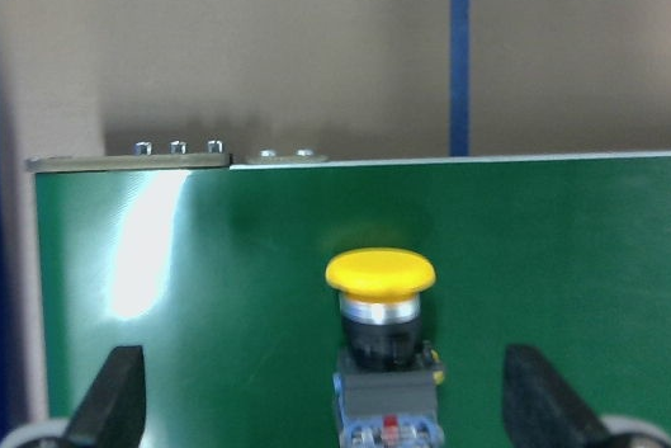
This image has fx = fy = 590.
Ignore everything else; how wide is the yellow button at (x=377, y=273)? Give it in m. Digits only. 0.021
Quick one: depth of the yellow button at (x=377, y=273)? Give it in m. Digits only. 0.224
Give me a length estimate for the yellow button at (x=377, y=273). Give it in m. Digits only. 0.042
